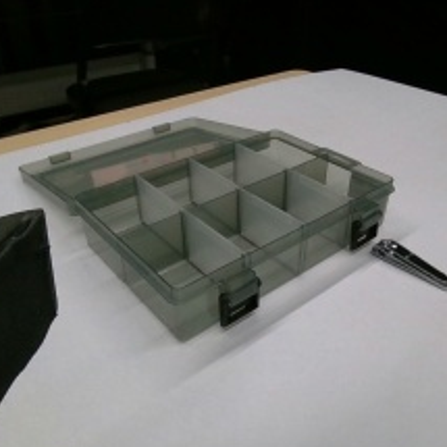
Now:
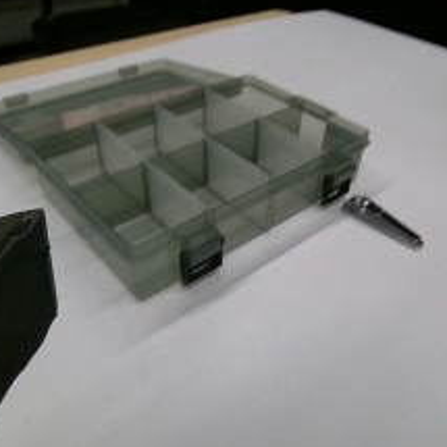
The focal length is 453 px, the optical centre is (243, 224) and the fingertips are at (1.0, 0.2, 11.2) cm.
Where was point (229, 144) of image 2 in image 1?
[260, 194]
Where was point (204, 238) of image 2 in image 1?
[242, 280]
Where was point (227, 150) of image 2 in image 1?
[259, 199]
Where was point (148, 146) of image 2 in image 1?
[184, 197]
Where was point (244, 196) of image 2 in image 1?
[276, 241]
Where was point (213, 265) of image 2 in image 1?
[250, 307]
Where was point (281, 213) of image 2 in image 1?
[312, 257]
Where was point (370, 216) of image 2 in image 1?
[399, 259]
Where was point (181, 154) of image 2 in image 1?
[215, 204]
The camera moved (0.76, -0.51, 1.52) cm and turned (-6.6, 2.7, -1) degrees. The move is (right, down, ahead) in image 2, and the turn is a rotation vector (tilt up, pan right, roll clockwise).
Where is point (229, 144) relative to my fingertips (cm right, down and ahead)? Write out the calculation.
Match in image 1: (260, 194)
Lens distortion: small
With the camera's turn undone = (260, 194) rotated by (6.6, -2.7, 1) degrees = (240, 141)
Disparity in x = 240 - 229 = 11 px
Pixels from centre = 240 - 243 = -3 px
Depth = (focal length · move right - pixels from centre · move ahead) / disparity = (453 · 0.76 - (-3) · 1.52) / 11 = (344.28 - (-4.56)) / 11 = 348.84 / 11 = 31.7 cm
Right of the camera = (x - centre x) · depth / focal length = (229 - 243) · 31.7 / 453 = -1.0 cm
Down from the camera = (y - centre y) · depth / focal length = (144 - 224) · 31.7 / 453 = -5.6 cm
Offset = (right, down, depth) - fingertips = (-1.0, -5.6, 31.7) - (1.0, 0.2, 11.2) = (-2.0, -5.8, 20.5) cm
If I closed now, would that point be between the fingertips? no
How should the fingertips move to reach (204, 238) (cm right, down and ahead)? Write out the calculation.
Match in image 1: (242, 280)
Lens distortion: small
With the camera's turn undone = (242, 280) rotated by (6.6, -2.7, 1) degrees = (220, 227)
Disparity in x = 220 - 204 = 16 px
Pixels from centre = 220 - 243 = -23 px
Depth = (focal length · move right - pixels from centre · move ahead) / disparity = (453 · 0.76 - (-23) · 1.52) / 16 = (344.28 - (-34.96)) / 16 = 379.24 / 16 = 23.7 cm
Right of the camera = (x - centre x) · depth / focal length = (204 - 243) · 23.7 / 453 = -2.0 cm
Down from the camera = (y - centre y) · depth / focal length = (238 - 224) · 23.7 / 453 = 0.7 cm
Offset = (right, down, depth) - fingertips = (-2.0, 0.7, 23.7) - (1.0, 0.2, 11.2) = (-3.0, 0.5, 12.5) cm
If I closed now, would that point be between the fingertips? no
